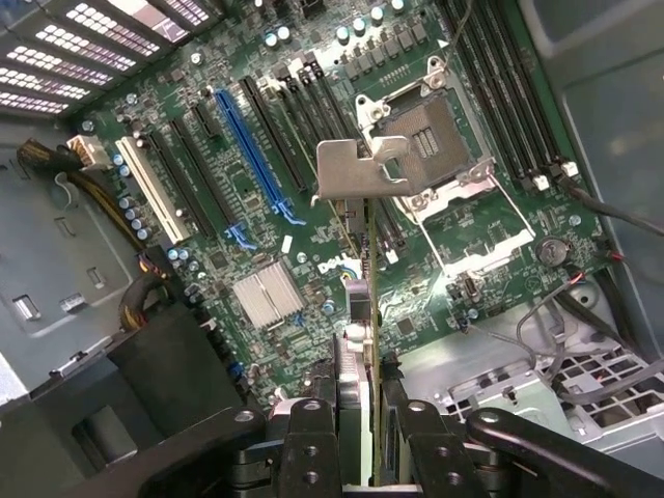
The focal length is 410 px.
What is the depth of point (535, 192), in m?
0.297
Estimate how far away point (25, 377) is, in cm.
19.9
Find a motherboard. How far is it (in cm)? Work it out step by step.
Pixel: (241, 144)
Edge pixels: (148, 243), (547, 93)
Apparent size = sqrt((547 - 148)^2 + (243 - 93)^2) = 426 px
Physical size: about 31.9 cm
Depth = focal length * physical size / apparent size = 410 * 31.9 / 426 = 30.7 cm
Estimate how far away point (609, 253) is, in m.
0.282
